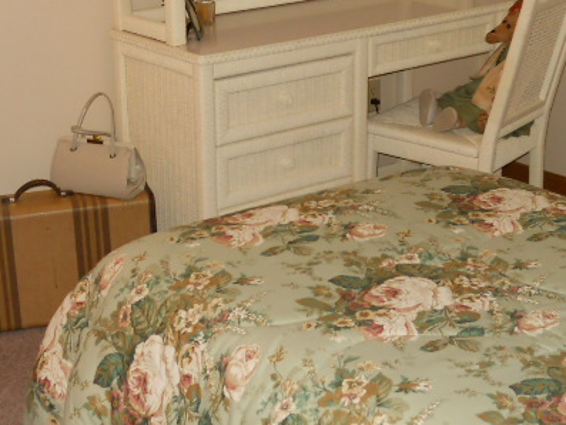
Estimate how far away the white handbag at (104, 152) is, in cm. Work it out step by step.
Endpoints: (99, 91), (99, 196)
Physical span ≈ 30.7 cm
Span in the image = 196 - 91 = 105 px
Focal length ≈ 1180 px
Depth = focal length * physical span / span in the image = 1180 * 30.7 / 105 = 345.0 cm
